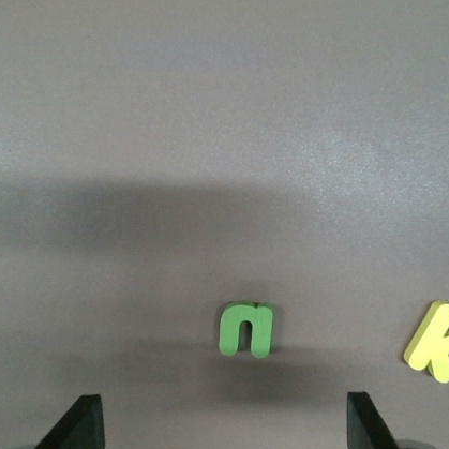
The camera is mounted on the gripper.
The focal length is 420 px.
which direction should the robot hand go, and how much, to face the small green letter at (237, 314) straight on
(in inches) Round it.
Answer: 0 inches to the right / 1 inch up.
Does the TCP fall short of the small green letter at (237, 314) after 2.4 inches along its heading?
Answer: No.
